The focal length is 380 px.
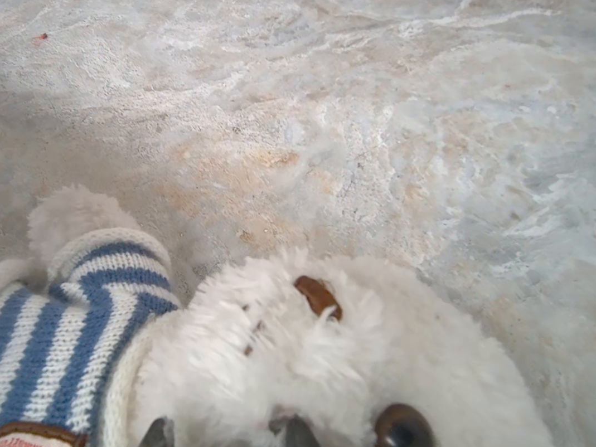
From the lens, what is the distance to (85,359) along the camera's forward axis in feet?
0.353

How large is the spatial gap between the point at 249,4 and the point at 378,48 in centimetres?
12.7

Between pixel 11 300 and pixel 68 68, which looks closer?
pixel 11 300

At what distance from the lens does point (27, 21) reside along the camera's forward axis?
1.104ft

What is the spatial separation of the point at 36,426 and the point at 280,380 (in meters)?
0.073

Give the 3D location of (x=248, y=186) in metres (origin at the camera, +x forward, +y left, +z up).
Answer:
(0.249, 0.036, 0.022)

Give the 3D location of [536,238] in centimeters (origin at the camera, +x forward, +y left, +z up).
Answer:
(24.2, -12.7, -0.8)

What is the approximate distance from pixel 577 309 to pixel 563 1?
9.81 inches

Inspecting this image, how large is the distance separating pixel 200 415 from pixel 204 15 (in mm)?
342

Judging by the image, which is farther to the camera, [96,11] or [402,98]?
[96,11]

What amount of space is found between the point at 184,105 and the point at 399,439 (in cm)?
25.9

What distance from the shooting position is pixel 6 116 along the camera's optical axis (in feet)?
0.894

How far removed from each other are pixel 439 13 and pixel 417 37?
0.113 feet

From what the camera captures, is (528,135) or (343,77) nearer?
(528,135)

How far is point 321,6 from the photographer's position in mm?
346

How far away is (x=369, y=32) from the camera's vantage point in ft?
1.080

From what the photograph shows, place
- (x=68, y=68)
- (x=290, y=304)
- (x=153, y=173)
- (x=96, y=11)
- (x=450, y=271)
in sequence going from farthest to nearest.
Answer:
(x=96, y=11), (x=68, y=68), (x=153, y=173), (x=450, y=271), (x=290, y=304)

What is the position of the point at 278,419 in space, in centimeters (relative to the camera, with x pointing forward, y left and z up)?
(9.0, 0.6, -4.3)

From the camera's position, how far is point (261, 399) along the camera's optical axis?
0.299ft

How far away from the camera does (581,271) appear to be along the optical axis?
0.233 meters

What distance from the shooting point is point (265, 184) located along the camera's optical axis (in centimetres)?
25.0

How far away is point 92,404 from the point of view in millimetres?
99

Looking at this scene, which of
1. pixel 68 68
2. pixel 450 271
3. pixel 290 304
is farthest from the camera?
pixel 68 68
